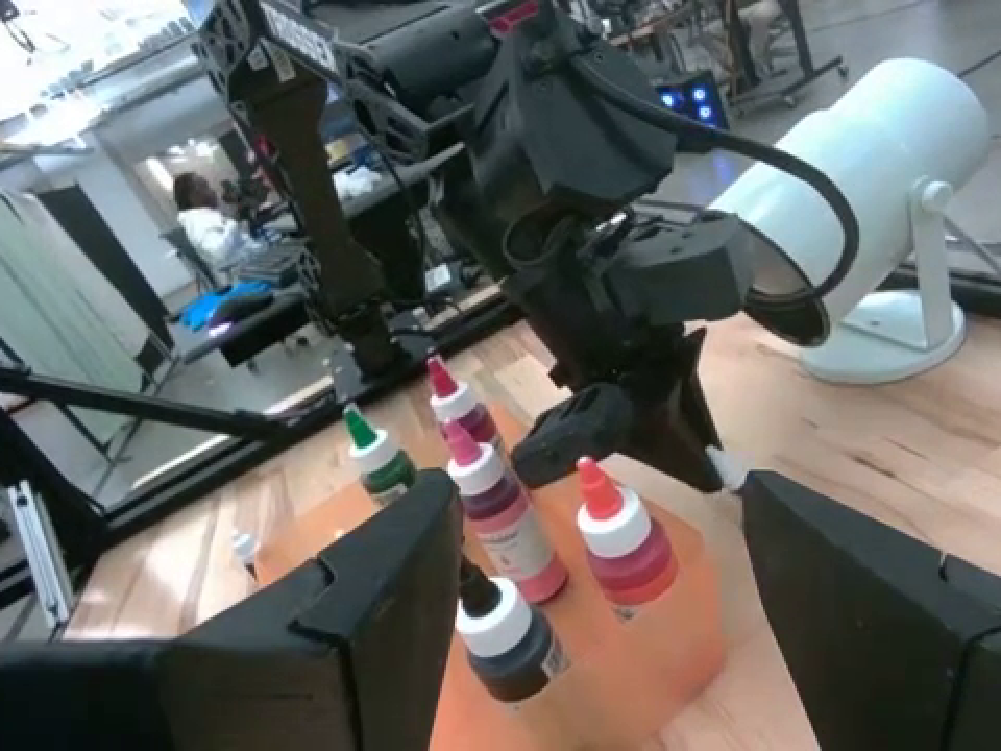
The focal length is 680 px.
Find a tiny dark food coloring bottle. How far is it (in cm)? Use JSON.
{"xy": [518, 658], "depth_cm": 24.8}
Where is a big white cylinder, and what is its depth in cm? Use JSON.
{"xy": [897, 136], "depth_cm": 36.8}
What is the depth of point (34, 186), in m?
4.253
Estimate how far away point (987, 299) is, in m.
0.432
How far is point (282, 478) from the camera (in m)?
0.690
